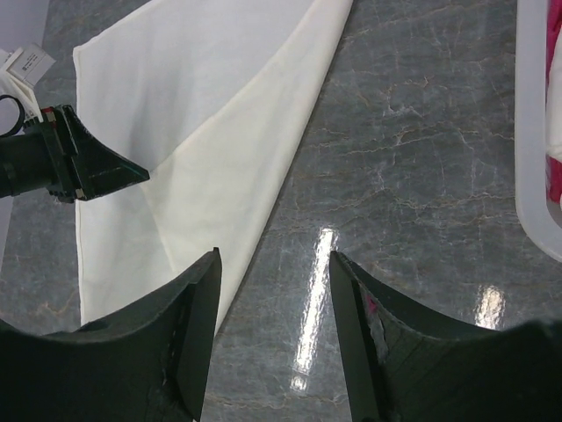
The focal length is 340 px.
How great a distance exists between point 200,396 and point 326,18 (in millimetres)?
372

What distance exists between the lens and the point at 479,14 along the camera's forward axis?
0.981ft

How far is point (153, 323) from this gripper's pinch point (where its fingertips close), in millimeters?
78

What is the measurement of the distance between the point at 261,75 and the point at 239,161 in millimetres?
102

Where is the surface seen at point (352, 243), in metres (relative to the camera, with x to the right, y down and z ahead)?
(0.071, 0.030, 0.334)

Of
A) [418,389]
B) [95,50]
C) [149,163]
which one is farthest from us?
[95,50]

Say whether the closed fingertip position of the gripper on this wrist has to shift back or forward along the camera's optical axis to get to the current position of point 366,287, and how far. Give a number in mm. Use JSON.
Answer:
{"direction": "back", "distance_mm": 48}

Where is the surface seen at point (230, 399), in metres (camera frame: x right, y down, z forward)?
(-0.055, 0.210, 0.381)

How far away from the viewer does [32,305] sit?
559mm

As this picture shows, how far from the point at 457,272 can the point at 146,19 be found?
1.679ft

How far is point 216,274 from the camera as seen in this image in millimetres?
136

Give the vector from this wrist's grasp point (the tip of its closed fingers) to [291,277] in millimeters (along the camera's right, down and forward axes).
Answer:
(15, 48, 210)

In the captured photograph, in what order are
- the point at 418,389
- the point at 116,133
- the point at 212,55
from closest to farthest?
1. the point at 418,389
2. the point at 212,55
3. the point at 116,133

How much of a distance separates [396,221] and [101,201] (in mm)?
412

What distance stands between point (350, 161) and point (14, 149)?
1.070 ft

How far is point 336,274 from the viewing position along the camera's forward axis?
13.1 cm

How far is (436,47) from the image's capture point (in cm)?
31.2

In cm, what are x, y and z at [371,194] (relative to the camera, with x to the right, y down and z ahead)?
(8.9, -1.6, 32.9)

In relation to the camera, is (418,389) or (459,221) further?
(459,221)

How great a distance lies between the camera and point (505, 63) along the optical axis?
0.943 feet

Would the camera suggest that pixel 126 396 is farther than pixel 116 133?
No

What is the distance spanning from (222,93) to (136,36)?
0.193 m

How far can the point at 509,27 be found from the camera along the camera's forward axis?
288 millimetres

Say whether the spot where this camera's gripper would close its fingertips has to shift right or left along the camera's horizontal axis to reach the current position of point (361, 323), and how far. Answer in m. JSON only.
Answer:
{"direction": "right", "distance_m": 0.024}

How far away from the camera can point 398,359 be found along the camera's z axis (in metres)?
0.065

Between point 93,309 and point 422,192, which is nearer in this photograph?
point 422,192

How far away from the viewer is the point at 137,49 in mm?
490
